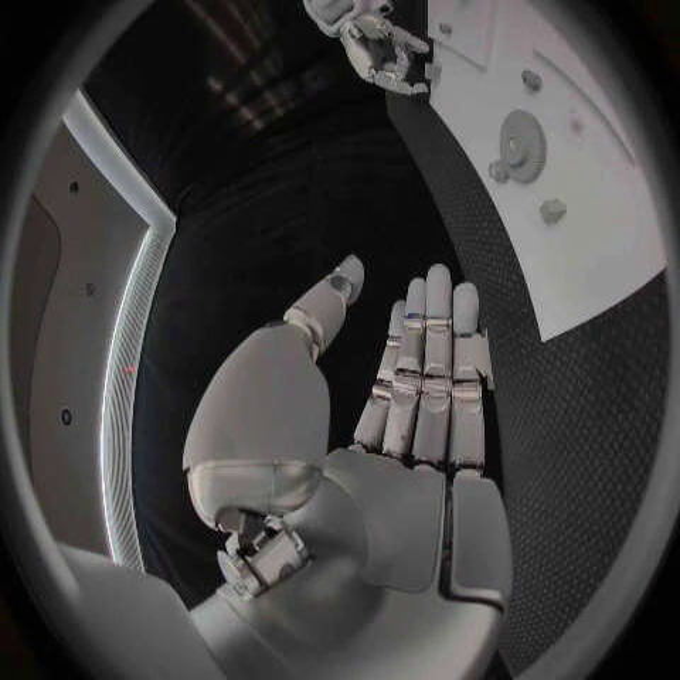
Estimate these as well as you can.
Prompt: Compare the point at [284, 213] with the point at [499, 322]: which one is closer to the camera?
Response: The point at [499, 322].

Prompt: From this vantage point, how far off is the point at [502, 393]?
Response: 22.5 cm.

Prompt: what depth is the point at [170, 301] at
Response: 91.6 cm.

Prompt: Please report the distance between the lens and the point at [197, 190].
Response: 110.9 cm.

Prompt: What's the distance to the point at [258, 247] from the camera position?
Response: 89.7 cm.

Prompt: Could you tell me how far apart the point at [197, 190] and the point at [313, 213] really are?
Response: 113.0 cm.

